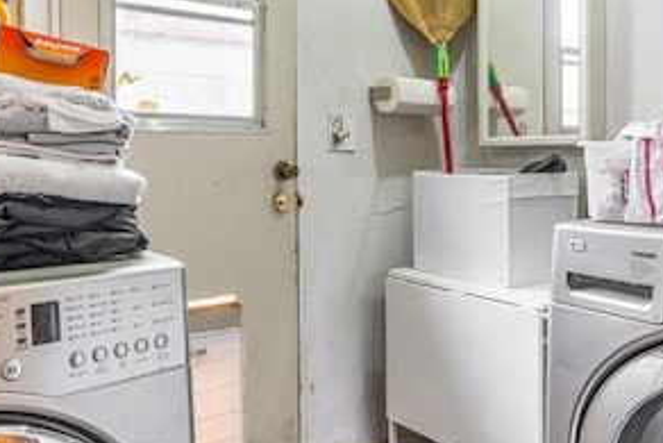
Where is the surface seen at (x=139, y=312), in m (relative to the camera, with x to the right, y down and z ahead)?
(-0.26, 0.12, 0.85)

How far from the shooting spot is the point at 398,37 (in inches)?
88.7

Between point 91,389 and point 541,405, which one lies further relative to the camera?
point 541,405

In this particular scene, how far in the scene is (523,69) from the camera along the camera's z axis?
2174 millimetres

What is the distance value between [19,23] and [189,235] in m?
0.71

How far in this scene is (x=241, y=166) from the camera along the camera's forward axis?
1.88 m

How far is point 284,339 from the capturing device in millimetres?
2023

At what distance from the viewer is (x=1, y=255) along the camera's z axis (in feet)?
2.77

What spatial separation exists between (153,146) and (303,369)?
2.84 feet

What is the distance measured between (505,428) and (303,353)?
0.63 meters

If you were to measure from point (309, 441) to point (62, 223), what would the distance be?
4.72 feet

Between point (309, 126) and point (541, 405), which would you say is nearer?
point (541, 405)

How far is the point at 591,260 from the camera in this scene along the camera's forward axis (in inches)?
49.0

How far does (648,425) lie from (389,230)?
1204mm

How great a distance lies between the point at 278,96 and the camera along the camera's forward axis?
1945 mm

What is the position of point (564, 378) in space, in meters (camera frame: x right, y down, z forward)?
(0.42, 0.28, 1.27)

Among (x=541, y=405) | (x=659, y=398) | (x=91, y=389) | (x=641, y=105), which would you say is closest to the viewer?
(x=91, y=389)

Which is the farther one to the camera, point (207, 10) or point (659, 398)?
point (207, 10)

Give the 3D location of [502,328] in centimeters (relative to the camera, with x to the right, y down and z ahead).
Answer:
(44, 27, 177)

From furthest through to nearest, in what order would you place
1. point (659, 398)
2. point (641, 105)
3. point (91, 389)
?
point (641, 105) → point (659, 398) → point (91, 389)

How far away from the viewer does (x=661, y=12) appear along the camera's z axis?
1.93 metres

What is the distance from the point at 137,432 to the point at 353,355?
1424 mm

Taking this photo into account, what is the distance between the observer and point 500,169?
2310mm
